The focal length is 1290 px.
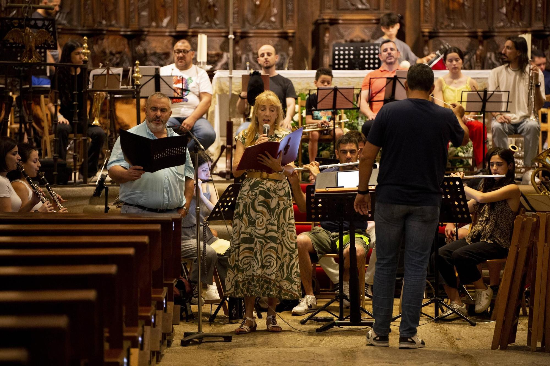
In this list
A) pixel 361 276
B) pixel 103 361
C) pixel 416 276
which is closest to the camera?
pixel 103 361

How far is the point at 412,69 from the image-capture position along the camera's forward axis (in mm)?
7468

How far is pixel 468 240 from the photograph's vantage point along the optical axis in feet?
33.5

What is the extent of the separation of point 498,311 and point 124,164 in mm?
2691

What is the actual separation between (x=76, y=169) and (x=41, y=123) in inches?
51.3

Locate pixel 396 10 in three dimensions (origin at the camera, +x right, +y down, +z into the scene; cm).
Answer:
(202, -287, 2138)

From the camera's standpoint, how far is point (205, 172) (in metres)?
10.9

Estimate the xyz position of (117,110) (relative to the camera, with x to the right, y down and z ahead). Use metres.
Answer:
(-1.93, -0.89, 15.74)

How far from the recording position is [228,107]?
17.2 meters

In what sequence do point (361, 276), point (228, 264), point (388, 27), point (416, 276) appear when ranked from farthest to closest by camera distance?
point (388, 27) > point (361, 276) > point (228, 264) > point (416, 276)

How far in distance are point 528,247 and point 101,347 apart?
15.5 feet

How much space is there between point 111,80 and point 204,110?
4.21 ft

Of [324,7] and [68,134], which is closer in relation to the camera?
[68,134]

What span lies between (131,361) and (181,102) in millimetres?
9275

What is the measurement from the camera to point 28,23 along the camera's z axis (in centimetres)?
1400

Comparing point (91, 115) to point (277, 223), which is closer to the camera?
point (277, 223)

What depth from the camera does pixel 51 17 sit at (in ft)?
47.2

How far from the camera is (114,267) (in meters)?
3.90

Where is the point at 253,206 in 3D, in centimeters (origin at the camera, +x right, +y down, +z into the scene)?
(-14, 15, 848)

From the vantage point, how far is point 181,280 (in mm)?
9486

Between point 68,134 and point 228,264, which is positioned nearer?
point 228,264

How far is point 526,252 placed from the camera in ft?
25.5

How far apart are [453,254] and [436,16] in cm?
1208
